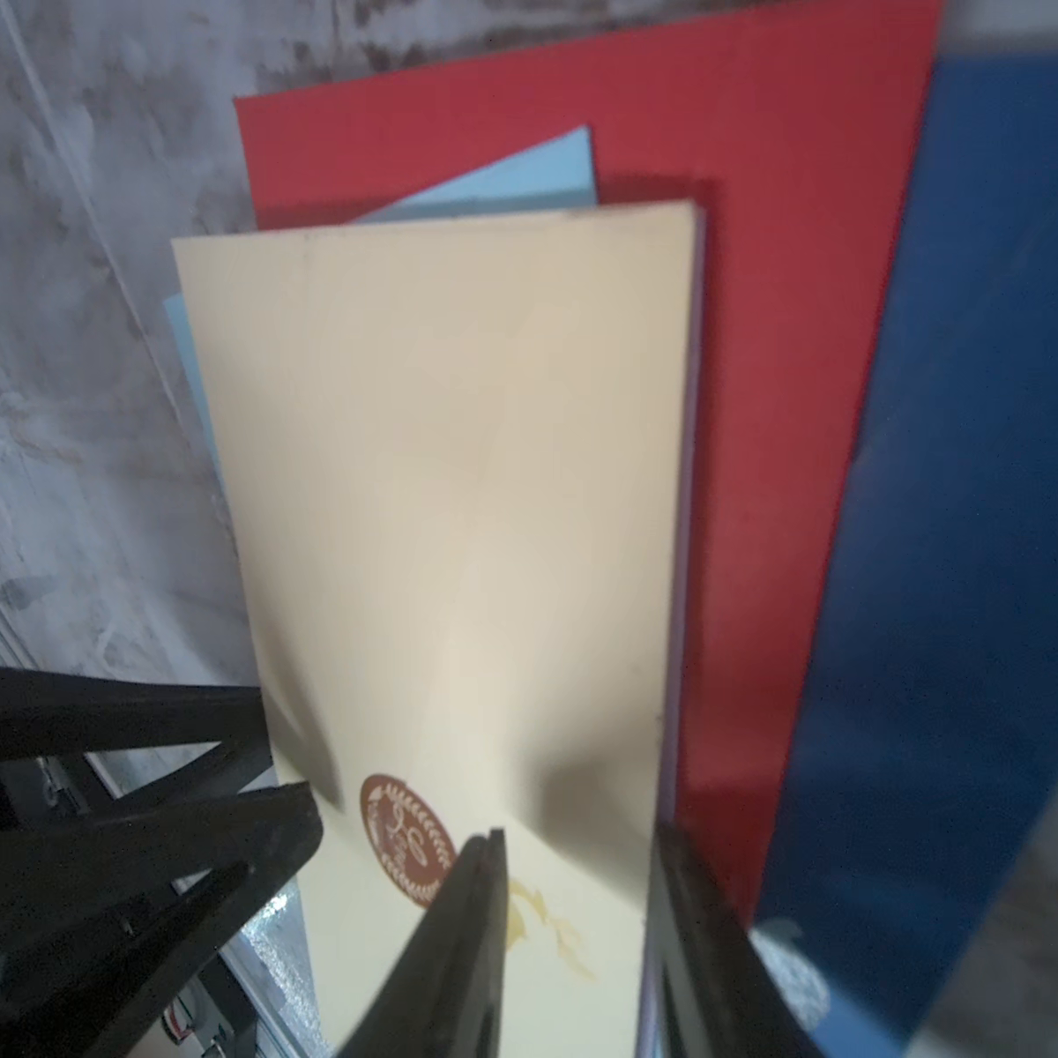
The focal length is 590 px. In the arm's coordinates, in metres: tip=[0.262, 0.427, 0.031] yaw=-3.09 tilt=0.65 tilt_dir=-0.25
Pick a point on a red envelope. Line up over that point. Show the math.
Red envelope: at (770, 368)
Spot straight below the gripper: (581, 865)
Gap right in the image ≈ 0.021 m
Gap up in the image ≈ 0.073 m
Image right, in the arm's axes = (cos(yaw), sin(yaw)) = (cos(-3.09), sin(-3.09)) = (-0.999, -0.052)
Image up, in the arm's axes = (-sin(yaw), cos(yaw)) = (0.052, -0.999)
Move = gap right × image right + gap up × image up = 0.021 × (-0.999, -0.052) + 0.073 × (0.052, -0.999) = (-0.017, -0.074) m
Target = tip + move = (0.262, 0.427) + (-0.017, -0.074) = (0.245, 0.353) m
Length of the move = √((-0.017)² + (-0.074)²) = 0.076 m
Lined up before moving (within 0.02 m)? 0.076 ≥ 0.02, so no
